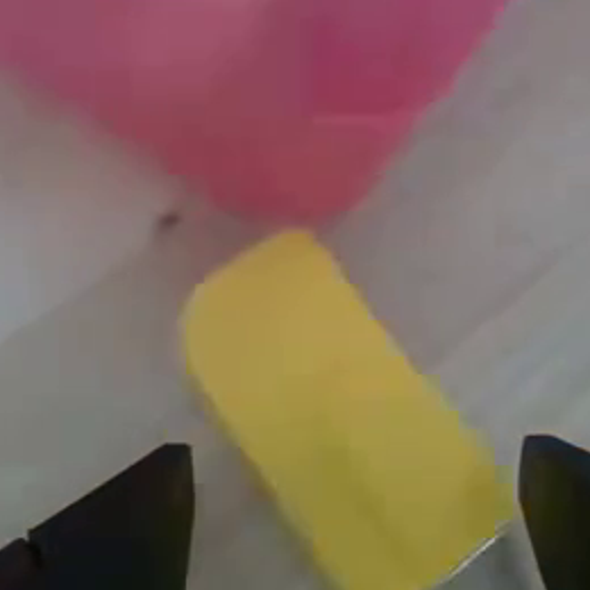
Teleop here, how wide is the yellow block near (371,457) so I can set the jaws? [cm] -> 3.1 centimeters
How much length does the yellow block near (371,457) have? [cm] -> 6.2 centimeters
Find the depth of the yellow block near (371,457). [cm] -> 11.6 centimeters
